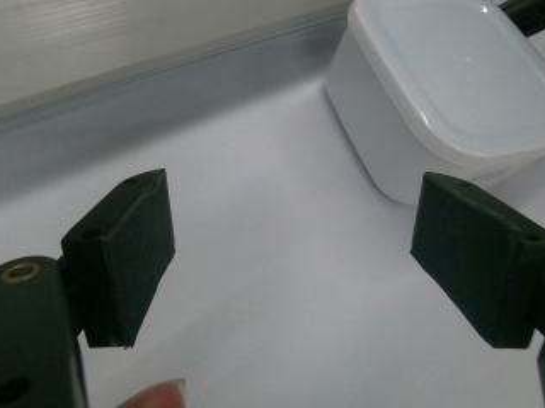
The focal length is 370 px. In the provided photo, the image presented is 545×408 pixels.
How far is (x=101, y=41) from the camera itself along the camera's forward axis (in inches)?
8.36

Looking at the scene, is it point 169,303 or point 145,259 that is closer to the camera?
point 145,259

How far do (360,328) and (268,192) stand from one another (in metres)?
0.09

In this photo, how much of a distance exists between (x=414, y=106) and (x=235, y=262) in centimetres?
11.5

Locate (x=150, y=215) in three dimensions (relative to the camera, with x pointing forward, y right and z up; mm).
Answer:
(91, -30, -3)

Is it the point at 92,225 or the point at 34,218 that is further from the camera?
the point at 34,218

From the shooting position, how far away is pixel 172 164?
7.99 inches

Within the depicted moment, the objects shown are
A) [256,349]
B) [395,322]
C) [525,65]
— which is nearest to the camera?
[256,349]

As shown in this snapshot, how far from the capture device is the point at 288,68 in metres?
0.26

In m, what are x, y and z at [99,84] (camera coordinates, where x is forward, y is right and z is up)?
(0.203, -0.096, 0.066)

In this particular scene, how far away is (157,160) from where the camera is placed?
0.20m

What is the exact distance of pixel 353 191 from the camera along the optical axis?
225mm

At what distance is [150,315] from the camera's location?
164 millimetres

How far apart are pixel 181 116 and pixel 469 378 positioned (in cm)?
21.1

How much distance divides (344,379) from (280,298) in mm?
47

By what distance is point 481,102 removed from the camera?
0.19 m

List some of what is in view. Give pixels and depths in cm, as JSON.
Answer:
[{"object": "container", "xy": [455, 94], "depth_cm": 18.9}]

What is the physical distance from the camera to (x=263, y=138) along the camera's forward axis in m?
0.23
